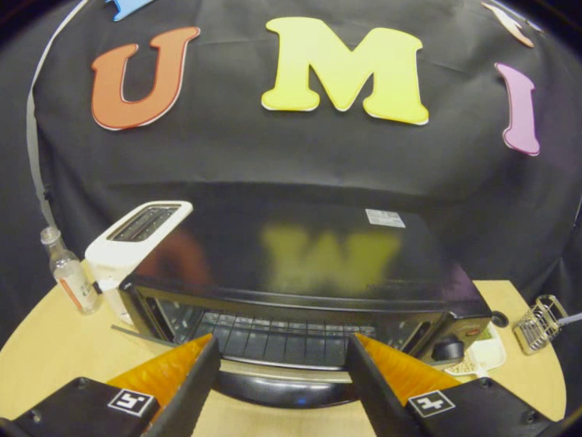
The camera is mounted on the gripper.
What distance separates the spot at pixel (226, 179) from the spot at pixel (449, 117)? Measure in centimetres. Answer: 53.2 cm
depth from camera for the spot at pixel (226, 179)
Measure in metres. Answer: 0.530 m
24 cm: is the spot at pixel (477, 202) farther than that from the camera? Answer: yes
